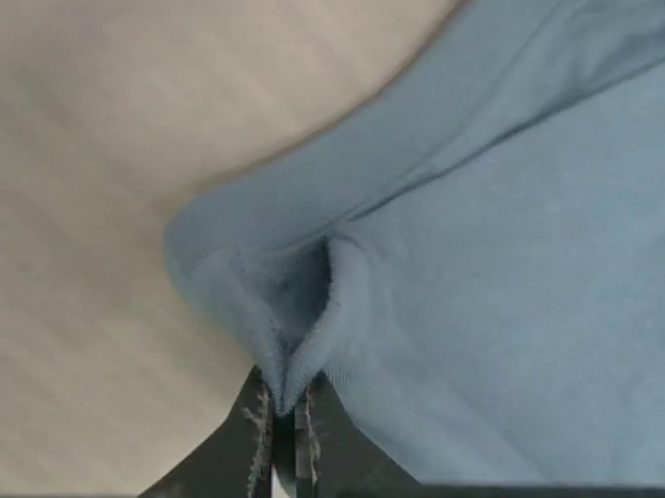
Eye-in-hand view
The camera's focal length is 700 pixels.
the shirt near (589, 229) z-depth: 25 centimeters
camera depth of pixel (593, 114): 24 centimeters
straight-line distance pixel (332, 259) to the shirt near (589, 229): 10 centimeters
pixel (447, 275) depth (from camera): 23 centimeters
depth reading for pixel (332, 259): 21 centimeters
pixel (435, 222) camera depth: 23 centimeters
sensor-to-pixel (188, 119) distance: 20 centimeters
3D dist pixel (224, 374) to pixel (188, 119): 8 centimeters
